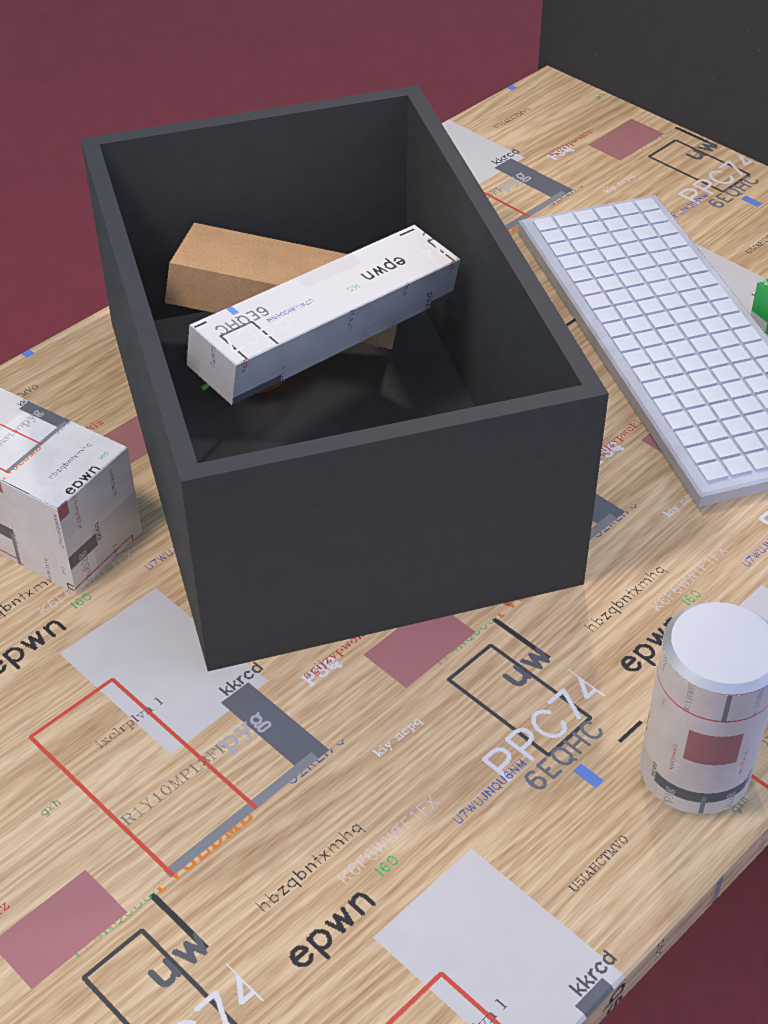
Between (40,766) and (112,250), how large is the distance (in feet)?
1.14

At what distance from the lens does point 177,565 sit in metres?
1.04

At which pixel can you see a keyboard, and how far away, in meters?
[666, 338], 1.183 meters

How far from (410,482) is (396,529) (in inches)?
1.53

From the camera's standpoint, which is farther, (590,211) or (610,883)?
(590,211)

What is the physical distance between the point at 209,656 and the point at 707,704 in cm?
32.1

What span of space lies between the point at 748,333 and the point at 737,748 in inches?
17.57

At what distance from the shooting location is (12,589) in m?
1.02

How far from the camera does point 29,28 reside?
10.138 ft

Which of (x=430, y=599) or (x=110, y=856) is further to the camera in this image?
(x=430, y=599)

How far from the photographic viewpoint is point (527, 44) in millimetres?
3030

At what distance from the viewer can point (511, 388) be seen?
41.32 inches

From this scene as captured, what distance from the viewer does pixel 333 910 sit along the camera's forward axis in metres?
0.85

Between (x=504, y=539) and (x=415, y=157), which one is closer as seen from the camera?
(x=504, y=539)

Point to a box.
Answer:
(320, 313)

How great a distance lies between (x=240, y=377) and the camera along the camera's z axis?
0.97m

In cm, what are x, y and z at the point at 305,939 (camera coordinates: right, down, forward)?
(-4.4, 23.7, 83.8)

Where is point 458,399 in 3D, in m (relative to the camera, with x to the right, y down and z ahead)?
(0.057, -0.086, 1.155)

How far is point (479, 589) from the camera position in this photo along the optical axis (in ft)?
3.26
